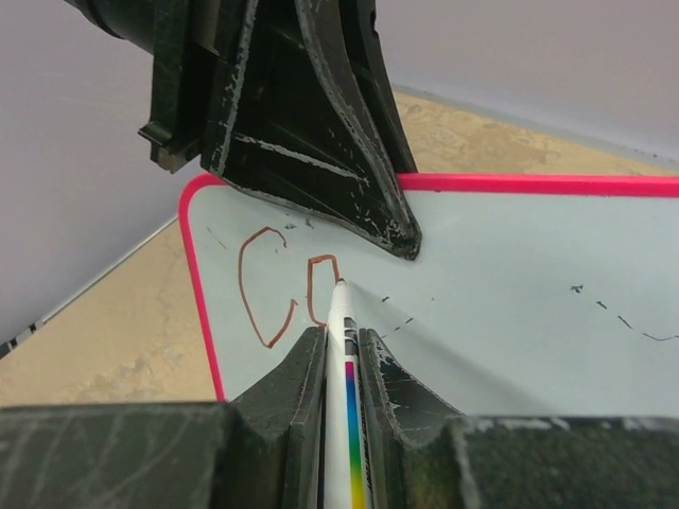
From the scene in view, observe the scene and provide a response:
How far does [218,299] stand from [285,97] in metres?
0.123

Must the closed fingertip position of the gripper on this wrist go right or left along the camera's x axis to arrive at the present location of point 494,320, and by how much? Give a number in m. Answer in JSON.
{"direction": "right", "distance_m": 0.059}

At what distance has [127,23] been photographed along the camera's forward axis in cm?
14.9

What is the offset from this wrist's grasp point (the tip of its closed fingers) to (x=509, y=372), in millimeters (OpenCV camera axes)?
(66, 19, 32)

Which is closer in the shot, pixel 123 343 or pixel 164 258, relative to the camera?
pixel 123 343

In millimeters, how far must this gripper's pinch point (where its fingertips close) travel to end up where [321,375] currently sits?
47

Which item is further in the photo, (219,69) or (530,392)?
(530,392)

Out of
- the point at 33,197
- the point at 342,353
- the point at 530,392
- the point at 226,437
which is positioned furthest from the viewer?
the point at 33,197

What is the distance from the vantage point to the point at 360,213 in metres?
0.176

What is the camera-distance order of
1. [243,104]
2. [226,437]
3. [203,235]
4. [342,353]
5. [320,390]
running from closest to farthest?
[226,437] → [320,390] → [342,353] → [243,104] → [203,235]

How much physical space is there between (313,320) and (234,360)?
61mm

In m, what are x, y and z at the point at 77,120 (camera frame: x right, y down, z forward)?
(-0.338, -0.173, 0.601)

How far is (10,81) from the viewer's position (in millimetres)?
538

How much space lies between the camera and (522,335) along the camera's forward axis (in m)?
0.173

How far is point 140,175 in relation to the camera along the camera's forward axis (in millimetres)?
687

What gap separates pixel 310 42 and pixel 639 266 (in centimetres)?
12.6

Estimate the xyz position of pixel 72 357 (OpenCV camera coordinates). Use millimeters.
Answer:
(-325, 126, 562)

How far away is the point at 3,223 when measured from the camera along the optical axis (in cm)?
59.9

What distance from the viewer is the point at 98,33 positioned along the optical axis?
57.2 cm

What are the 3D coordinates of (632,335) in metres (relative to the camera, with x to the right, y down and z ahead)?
(0.101, 0.028, 0.155)

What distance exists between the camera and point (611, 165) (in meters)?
0.506

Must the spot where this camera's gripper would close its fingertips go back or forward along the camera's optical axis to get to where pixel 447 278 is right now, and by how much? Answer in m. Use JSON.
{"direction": "forward", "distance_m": 0.032}

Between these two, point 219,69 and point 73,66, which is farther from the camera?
point 73,66

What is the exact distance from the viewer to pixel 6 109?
0.548m

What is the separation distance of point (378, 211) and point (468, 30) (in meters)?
0.537

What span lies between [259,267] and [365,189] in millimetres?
77

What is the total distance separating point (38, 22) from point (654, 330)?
656mm
